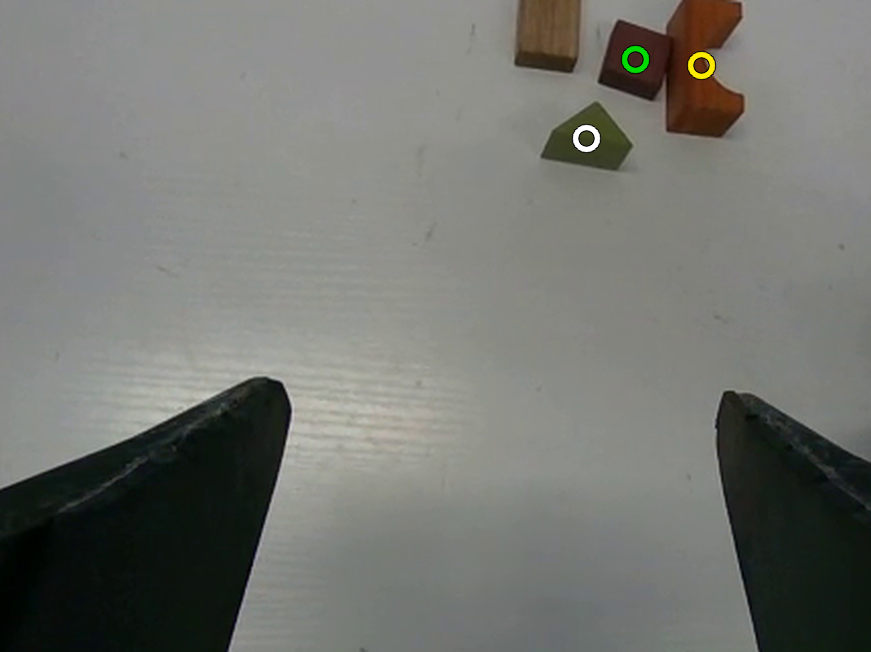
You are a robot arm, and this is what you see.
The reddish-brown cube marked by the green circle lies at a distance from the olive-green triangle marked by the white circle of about 6 centimeters.
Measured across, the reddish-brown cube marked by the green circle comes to 3 centimeters.
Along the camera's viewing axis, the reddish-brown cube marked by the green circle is 39 centimeters out.
